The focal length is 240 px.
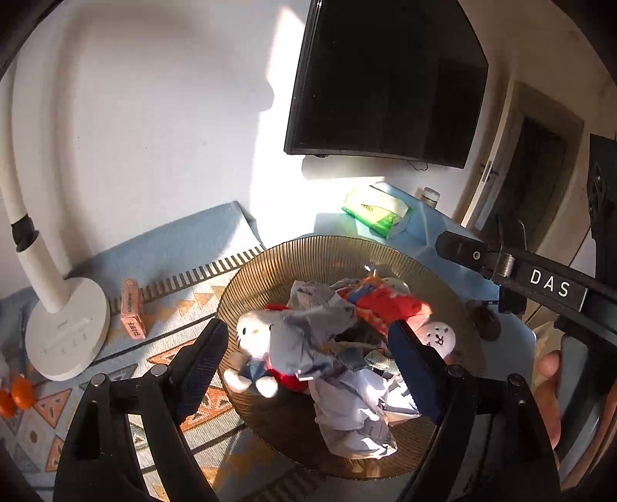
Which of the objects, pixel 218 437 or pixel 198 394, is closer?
pixel 198 394

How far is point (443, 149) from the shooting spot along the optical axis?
58.6cm

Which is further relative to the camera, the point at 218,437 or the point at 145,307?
the point at 145,307

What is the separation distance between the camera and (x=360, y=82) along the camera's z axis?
0.27 meters

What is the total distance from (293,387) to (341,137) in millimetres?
321

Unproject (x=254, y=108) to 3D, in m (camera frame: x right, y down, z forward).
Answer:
(-0.079, -0.230, 0.308)

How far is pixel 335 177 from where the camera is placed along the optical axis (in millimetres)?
521

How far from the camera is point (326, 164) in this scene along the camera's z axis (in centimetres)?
48.0

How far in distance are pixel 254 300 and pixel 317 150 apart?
0.21 metres

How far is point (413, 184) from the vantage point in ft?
2.68

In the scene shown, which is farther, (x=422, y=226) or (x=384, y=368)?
(x=422, y=226)

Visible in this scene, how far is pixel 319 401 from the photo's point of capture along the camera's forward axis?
13.5 cm

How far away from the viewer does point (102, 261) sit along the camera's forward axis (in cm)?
26.0

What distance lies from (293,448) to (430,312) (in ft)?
0.52

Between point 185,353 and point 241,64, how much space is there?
35.9 centimetres

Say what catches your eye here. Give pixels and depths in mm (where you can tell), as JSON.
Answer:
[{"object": "white plush cat", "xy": [253, 348], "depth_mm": 177}, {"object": "ribbed basket", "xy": [270, 267], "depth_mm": 260}, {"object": "crumpled grey paper", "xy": [309, 332]}]

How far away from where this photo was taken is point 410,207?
19.92 inches

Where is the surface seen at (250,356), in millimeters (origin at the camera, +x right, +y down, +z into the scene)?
(-44, 79, 174)
